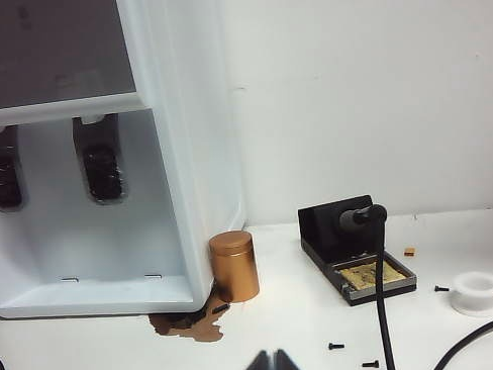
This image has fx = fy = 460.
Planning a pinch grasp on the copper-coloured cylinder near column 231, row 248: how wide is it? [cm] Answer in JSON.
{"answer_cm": 4.3}
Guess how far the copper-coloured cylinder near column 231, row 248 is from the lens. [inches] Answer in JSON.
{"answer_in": 18.2}
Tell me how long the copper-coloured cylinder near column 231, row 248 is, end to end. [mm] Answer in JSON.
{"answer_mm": 75}
